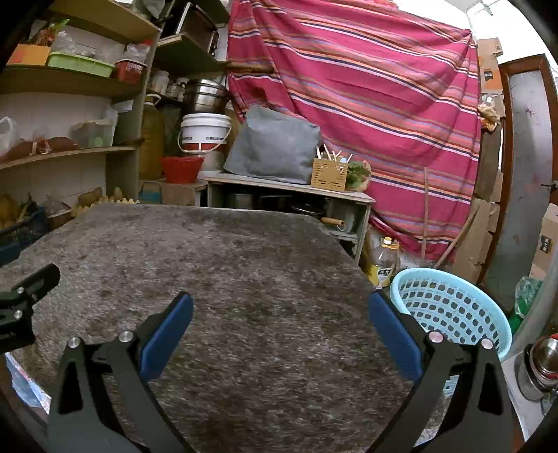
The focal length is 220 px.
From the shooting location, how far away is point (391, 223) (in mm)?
1274

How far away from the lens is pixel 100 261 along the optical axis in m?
0.27

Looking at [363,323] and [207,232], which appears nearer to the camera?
[363,323]

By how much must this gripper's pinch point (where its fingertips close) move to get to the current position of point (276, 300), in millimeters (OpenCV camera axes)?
(-6, 52, 125)

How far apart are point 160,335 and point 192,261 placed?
0.27 metres

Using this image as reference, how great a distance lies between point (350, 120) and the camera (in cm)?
110.2

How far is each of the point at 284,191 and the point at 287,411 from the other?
1.01 meters

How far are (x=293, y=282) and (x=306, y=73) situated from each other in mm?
1260

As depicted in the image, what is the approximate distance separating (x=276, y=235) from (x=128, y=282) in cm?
31.3

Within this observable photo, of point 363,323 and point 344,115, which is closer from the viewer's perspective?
point 363,323

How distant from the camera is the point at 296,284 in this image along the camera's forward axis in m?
0.29

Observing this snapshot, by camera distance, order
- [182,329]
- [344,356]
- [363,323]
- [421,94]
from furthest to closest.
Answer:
[421,94] > [363,323] > [344,356] > [182,329]

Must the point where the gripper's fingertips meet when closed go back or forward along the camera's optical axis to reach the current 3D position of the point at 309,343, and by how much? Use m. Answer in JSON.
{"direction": "forward", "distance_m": 0.062}

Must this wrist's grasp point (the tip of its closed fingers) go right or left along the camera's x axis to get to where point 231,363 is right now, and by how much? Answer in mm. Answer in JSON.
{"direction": "left", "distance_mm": 43}

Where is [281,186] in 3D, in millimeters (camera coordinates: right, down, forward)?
(7, -177, 885)

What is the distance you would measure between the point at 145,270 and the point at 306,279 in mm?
243

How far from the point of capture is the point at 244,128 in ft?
3.33

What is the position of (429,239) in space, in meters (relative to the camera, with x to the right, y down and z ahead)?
(1.057, 0.077, 1.254)

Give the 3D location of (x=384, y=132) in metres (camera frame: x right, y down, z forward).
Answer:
(0.638, -0.590, 1.102)

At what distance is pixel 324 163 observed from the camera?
888 mm

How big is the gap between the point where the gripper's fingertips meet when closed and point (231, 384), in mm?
97

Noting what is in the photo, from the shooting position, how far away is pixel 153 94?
836 mm

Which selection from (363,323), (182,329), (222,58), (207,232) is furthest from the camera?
(222,58)

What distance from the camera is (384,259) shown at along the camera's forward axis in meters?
1.10

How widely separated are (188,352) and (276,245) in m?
0.28

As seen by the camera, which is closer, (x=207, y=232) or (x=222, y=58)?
(x=207, y=232)

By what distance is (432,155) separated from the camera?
43.79 inches
